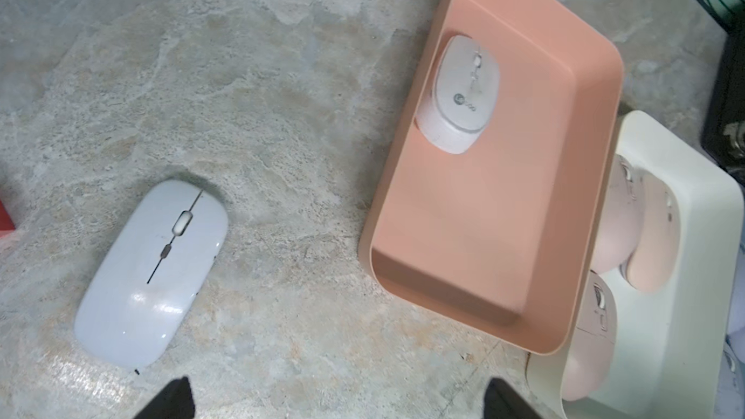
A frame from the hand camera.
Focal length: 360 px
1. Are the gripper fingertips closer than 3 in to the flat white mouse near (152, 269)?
nope
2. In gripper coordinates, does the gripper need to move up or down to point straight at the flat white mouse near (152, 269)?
down
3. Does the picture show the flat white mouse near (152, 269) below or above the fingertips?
above
